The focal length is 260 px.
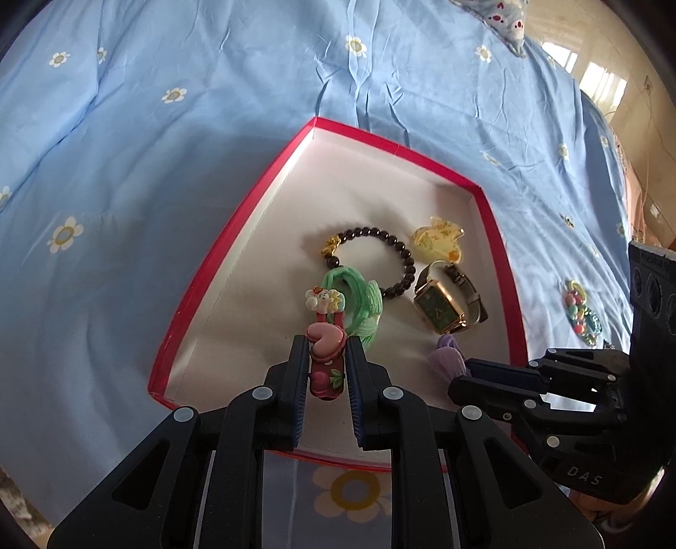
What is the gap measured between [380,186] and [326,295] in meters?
0.150

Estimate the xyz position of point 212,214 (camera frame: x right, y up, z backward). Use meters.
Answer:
(-0.092, 0.051, -0.193)

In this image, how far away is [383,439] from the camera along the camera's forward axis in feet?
0.215

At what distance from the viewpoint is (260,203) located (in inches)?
6.87

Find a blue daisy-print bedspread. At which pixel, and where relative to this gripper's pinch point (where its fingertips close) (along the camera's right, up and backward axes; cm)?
(169, 127), offset (-21.3, 24.0, -13.5)

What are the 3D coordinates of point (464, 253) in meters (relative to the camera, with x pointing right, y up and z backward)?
(0.129, 0.022, -0.216)

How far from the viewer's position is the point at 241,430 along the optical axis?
6.0cm

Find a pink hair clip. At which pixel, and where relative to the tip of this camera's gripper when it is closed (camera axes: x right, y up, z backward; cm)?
(324, 346), offset (0.0, 0.3, 1.5)

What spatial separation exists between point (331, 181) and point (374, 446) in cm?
21.1

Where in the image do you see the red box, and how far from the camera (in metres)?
[237, 237], 0.152 metres

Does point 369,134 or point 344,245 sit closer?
point 344,245

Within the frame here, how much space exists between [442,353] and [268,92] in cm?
43.6

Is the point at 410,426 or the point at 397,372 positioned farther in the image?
the point at 397,372

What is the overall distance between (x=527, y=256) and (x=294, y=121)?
1.188ft

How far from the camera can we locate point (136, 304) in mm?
142

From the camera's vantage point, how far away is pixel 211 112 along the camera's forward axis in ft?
0.987

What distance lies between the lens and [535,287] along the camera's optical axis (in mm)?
217

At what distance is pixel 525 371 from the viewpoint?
10.8 centimetres

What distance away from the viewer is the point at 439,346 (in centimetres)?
14.5

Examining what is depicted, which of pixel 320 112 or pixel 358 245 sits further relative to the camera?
pixel 320 112
